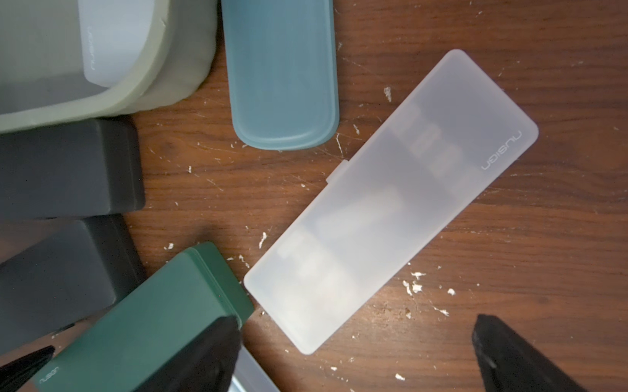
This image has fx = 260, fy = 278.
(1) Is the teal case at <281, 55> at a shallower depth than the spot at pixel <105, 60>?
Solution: Yep
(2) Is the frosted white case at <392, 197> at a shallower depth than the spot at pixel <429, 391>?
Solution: Yep
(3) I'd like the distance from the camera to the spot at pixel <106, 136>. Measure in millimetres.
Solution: It's roughly 218 millimetres from the lens.
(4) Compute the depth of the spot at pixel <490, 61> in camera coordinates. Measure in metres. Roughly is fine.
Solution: It's about 0.16 metres away.
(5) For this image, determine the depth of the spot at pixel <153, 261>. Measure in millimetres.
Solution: The depth is 243 millimetres.
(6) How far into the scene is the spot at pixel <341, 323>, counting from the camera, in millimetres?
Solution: Roughly 173 millimetres from the viewpoint.
